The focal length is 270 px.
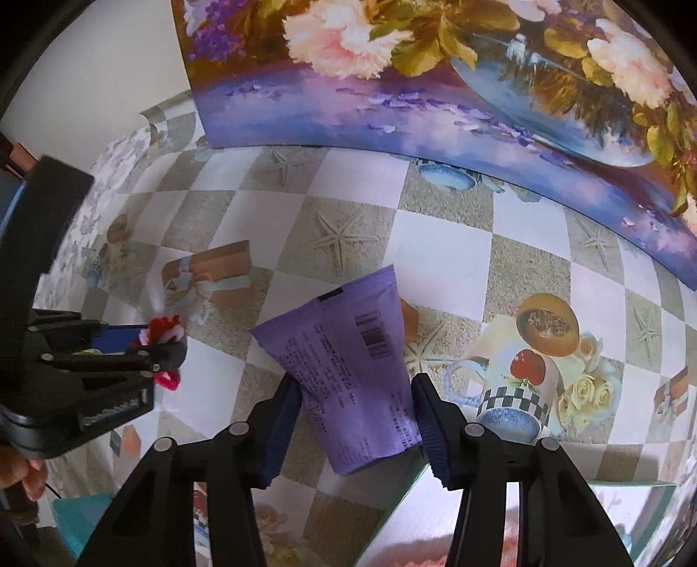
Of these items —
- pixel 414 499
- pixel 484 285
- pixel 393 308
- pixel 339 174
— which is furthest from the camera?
pixel 339 174

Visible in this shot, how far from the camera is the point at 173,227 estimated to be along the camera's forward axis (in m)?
0.199

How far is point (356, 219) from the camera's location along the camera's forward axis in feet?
0.565

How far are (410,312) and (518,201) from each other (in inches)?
4.82

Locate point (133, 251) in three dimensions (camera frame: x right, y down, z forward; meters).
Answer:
(-0.225, -0.058, 0.202)

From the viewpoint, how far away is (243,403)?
0.498ft

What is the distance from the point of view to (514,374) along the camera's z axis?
0.135 metres

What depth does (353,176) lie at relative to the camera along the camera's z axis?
0.598 feet

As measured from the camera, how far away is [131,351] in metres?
0.111

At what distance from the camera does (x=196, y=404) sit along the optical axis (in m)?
0.155

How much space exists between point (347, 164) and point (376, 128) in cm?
3.7

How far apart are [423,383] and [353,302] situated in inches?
1.70

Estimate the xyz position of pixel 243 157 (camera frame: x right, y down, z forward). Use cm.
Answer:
(-10.3, -14.0, 20.8)

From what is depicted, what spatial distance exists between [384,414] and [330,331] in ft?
0.145

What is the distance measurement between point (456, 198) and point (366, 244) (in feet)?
0.240

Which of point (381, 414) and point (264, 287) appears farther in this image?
point (264, 287)

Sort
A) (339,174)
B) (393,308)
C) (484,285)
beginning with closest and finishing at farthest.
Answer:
(393,308) < (484,285) < (339,174)

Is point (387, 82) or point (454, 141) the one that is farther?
point (454, 141)

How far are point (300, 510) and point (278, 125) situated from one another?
0.289 metres

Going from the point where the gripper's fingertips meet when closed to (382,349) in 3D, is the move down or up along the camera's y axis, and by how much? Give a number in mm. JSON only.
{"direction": "up", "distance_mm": 20}

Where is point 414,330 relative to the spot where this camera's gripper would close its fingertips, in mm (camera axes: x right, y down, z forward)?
(34, -23, 20)

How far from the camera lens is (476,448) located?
0.218ft

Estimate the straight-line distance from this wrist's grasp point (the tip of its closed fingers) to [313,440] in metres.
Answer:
0.049

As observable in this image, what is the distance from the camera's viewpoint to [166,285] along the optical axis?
183 millimetres

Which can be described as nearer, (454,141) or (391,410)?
(391,410)

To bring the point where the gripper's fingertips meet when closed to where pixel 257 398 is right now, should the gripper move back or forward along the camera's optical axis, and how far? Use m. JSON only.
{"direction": "forward", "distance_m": 0.022}

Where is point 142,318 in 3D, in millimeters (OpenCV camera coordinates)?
(-184, 10, 180)
